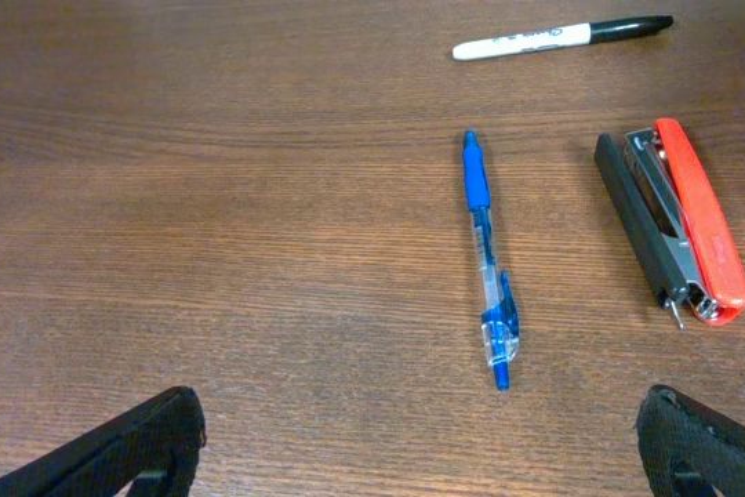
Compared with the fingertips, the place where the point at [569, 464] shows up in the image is lower.
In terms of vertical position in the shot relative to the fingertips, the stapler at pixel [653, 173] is further up.
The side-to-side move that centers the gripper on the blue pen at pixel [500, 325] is 1.3 inches right.
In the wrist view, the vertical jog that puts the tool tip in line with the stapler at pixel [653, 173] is 0.5 inches up.
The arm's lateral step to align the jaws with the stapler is 4.2 inches right.
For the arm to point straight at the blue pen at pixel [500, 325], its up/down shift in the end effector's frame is 1.7 inches down.
